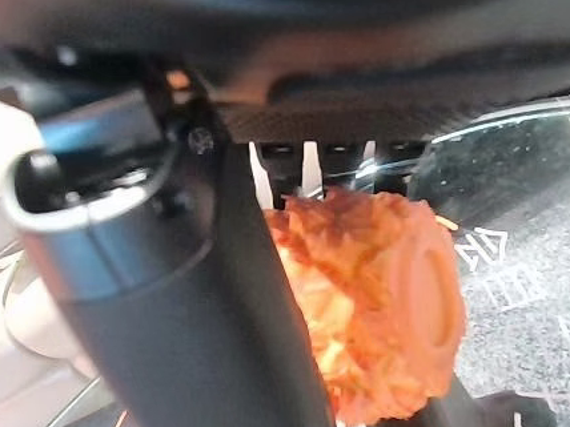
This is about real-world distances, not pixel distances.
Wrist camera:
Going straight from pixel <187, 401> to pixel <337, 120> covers 5.2 cm.
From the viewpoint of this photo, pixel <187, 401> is 6.3 cm away.
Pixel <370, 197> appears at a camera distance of 11.1 cm.
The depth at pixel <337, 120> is 6.7 cm.
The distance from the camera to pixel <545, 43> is 4.8 cm.
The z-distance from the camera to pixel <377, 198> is 11.1 cm.
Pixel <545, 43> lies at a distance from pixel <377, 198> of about 6.5 cm.
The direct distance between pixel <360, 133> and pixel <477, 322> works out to 13.3 cm.
